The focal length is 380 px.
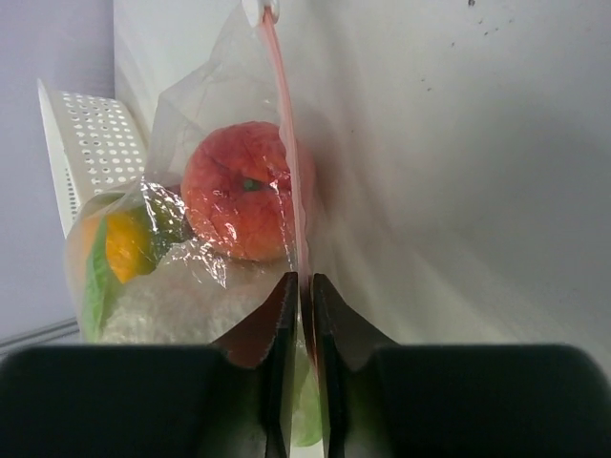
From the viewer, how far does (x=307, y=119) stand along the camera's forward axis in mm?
190

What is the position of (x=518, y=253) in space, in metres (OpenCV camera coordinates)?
(0.067, 0.006, 0.119)

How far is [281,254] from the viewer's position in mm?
160

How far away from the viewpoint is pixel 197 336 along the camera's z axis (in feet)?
0.50

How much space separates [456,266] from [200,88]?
227 mm

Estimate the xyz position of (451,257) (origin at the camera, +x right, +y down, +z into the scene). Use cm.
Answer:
(5.3, 0.9, 14.0)

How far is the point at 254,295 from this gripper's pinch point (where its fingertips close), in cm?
2.4

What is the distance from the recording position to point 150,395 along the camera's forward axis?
3.1cm

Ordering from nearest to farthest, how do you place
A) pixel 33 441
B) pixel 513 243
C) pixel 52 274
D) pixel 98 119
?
1. pixel 33 441
2. pixel 513 243
3. pixel 98 119
4. pixel 52 274

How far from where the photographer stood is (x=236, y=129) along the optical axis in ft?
0.54

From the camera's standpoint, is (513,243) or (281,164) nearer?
(513,243)

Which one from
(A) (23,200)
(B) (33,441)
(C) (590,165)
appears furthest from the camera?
(A) (23,200)

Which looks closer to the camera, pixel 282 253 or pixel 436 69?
pixel 436 69

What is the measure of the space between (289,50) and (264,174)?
78mm

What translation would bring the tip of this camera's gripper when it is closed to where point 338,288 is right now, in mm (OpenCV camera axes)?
(17, 10, 49)

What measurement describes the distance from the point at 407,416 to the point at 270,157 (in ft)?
0.44

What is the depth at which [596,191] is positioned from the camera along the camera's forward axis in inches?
3.92

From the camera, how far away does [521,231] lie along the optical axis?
117 mm

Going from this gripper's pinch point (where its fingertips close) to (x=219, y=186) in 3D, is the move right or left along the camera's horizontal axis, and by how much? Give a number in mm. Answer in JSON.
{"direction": "left", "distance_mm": 36}

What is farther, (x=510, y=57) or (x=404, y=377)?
(x=510, y=57)

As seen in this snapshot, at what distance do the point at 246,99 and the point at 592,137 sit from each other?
7.22 inches

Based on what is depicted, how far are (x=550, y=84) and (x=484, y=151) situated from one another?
0.03m

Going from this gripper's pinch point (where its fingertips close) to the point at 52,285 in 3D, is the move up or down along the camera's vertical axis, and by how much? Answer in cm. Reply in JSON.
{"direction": "down", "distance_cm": 8.8}

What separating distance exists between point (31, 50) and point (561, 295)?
559 millimetres

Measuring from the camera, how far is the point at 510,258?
12.2 centimetres

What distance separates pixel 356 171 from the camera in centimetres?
17.0

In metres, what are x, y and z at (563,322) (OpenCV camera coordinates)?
(0.077, 0.027, 0.113)
